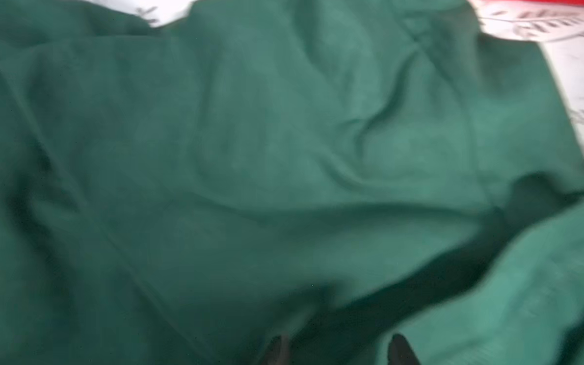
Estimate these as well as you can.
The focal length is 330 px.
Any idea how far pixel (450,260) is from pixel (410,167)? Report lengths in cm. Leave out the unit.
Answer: 3.9
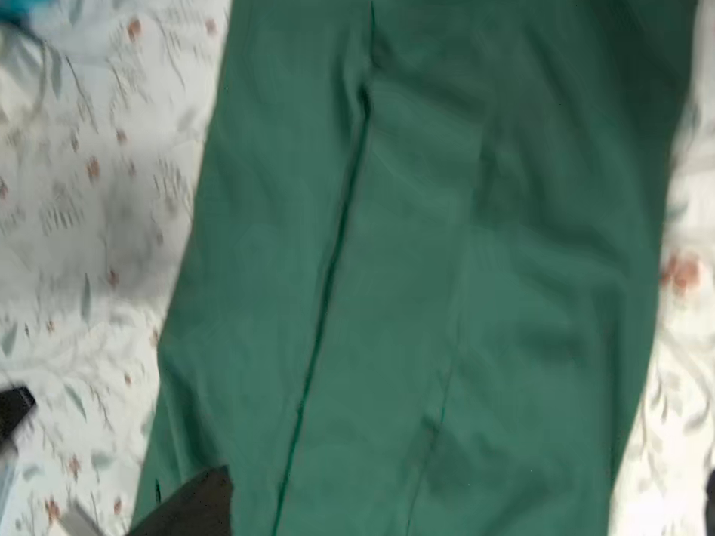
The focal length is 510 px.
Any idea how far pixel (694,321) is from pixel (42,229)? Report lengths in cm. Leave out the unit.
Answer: 48.1
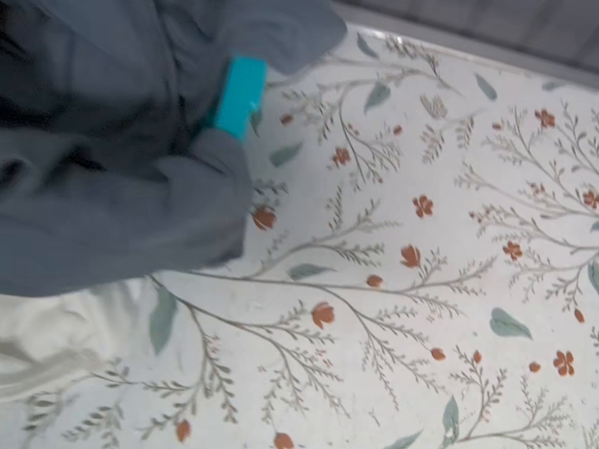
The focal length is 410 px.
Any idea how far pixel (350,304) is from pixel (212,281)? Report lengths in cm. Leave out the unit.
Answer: 9.0
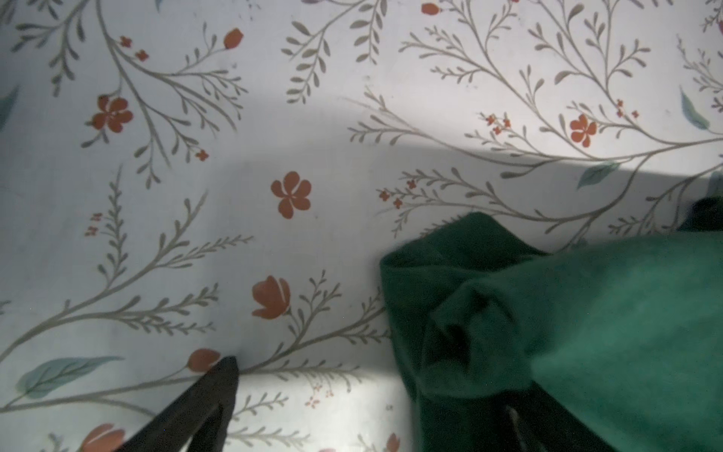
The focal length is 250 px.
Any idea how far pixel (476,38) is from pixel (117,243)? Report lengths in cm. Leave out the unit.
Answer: 17.2
